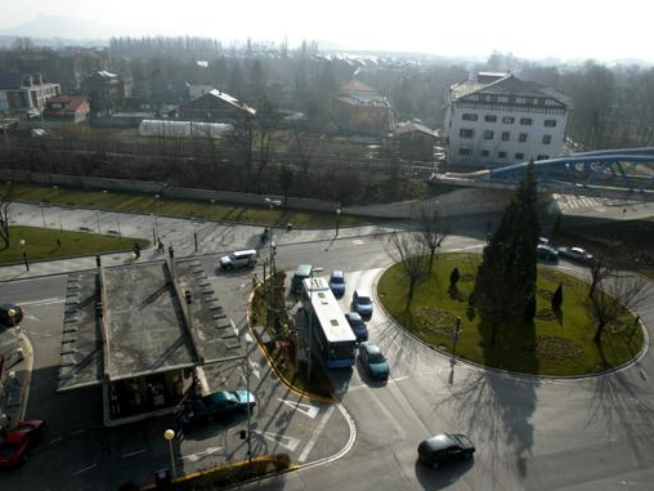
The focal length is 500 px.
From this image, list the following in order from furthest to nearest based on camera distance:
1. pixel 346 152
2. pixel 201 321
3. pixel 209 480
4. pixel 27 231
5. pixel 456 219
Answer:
pixel 346 152, pixel 456 219, pixel 27 231, pixel 201 321, pixel 209 480

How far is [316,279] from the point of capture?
34159 mm

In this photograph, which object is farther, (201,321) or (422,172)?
(422,172)

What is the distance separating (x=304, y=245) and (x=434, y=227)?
12247 millimetres

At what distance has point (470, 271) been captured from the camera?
4160cm

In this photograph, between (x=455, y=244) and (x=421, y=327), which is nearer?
(x=421, y=327)

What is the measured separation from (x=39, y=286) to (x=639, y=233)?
55.9 meters

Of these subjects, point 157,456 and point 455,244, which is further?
point 455,244

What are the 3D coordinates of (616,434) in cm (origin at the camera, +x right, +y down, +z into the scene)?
(1390, 912, 2451)

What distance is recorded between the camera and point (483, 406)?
26.0 metres

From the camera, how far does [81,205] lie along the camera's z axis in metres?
53.4

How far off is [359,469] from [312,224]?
104ft

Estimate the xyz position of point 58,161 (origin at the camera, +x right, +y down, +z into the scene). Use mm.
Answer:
(-35040, -10924, 63454)

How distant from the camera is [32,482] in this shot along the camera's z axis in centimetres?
1986

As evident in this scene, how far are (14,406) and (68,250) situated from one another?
67.6ft

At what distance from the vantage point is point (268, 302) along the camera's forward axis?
33.9m

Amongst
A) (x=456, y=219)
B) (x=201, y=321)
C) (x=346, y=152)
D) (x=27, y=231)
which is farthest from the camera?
(x=346, y=152)

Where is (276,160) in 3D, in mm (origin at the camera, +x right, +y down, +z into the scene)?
(-6940, -11553, 67249)

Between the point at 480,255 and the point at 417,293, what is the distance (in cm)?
1113

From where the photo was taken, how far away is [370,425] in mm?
24217

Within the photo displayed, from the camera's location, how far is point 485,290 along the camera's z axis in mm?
31010

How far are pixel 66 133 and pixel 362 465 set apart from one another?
6711 centimetres

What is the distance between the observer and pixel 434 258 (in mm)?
43780
